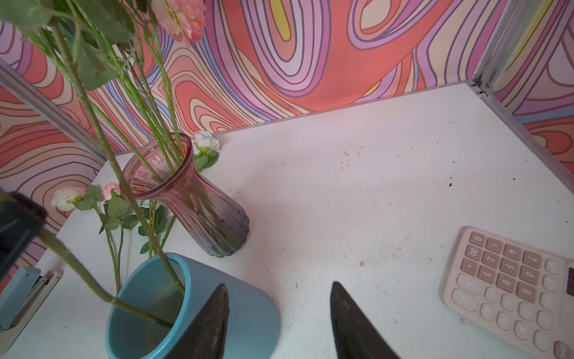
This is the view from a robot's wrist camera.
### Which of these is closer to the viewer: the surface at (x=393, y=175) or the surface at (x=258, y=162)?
the surface at (x=393, y=175)

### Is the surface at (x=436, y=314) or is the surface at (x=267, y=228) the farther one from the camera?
the surface at (x=267, y=228)

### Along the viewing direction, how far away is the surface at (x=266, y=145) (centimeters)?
55.5 centimeters

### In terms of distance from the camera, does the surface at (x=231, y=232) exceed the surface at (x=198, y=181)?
yep

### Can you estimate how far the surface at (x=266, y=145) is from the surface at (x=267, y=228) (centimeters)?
23.1 centimeters

